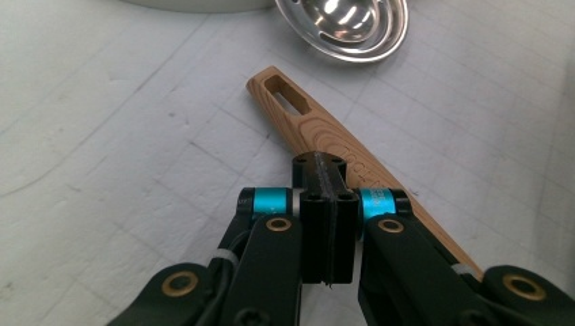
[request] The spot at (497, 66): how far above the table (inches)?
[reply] 0
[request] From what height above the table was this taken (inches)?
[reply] 4
